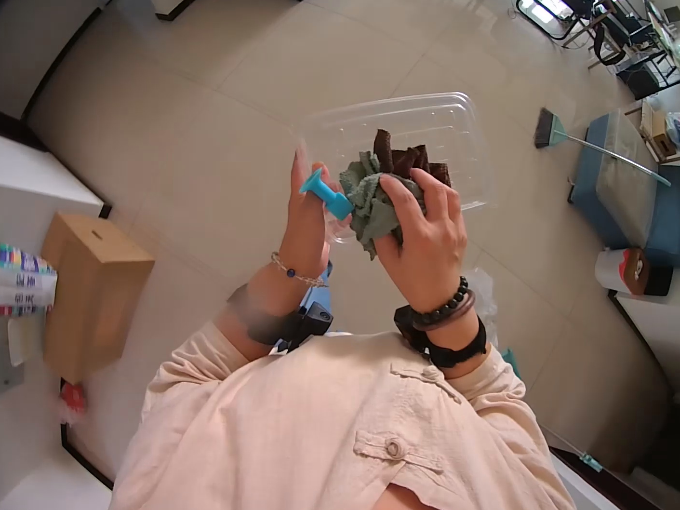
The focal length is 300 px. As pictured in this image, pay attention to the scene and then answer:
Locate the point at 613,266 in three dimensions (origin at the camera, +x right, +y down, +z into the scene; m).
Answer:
(1.598, 0.029, 1.179)

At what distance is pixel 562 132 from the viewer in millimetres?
1144

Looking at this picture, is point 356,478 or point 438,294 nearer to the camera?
point 356,478

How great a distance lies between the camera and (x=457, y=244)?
0.26 m

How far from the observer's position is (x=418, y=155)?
266 millimetres

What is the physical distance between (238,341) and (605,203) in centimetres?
160.7

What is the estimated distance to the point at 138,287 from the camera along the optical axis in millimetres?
1062

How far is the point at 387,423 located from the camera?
7.79 inches

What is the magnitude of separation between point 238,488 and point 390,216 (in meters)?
0.24

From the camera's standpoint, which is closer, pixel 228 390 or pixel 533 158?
pixel 228 390

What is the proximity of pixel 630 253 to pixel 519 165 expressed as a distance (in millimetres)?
788

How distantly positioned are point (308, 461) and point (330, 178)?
24.6cm

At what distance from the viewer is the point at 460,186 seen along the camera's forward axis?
1.011 feet

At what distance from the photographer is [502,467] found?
172 mm

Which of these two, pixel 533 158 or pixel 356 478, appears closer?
pixel 356 478

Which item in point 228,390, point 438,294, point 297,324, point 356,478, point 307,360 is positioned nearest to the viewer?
point 356,478

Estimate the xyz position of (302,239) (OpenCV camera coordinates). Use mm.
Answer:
(-36, -15, 283)

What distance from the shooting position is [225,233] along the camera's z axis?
1.42 m

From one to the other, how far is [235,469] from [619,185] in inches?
66.10

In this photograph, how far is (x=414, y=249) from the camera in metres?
0.25

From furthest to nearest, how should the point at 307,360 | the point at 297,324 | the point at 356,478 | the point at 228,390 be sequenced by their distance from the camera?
the point at 297,324
the point at 307,360
the point at 228,390
the point at 356,478

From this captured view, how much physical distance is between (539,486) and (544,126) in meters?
1.66

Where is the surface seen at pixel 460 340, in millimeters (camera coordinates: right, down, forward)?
(126, 90, 284)
